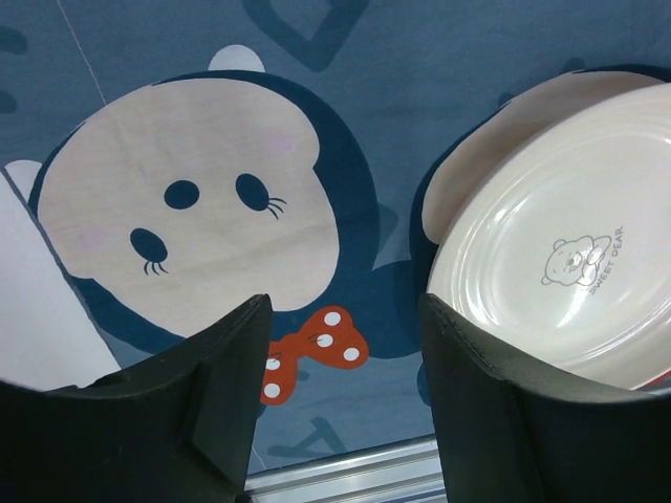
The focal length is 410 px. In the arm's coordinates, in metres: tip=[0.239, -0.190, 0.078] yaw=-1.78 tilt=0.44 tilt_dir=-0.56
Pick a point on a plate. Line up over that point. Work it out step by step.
Plate: pixel (553, 261)
Spot straight below the gripper: (324, 235)
Gap right in the image ≈ 0.129 m
Gap up in the image ≈ -0.025 m
Image right, in the arm's axes = (cos(yaw), sin(yaw)) = (cos(-1.78), sin(-1.78)) = (-0.208, -0.978)
Image up, in the arm's axes = (-sin(yaw), cos(yaw)) = (0.978, -0.208)
Move = gap right · image right + gap up · image up = 0.129 · (-0.208, -0.978) + (-0.025) · (0.978, -0.208) = (-0.051, -0.121) m
Target = tip + move = (0.239, -0.190) + (-0.051, -0.121) = (0.188, -0.311) m
Distance to move = √((-0.051)² + (-0.121)²) = 0.131 m
Lined up already (within 0.02 m)? 0.131 ≥ 0.02, so no
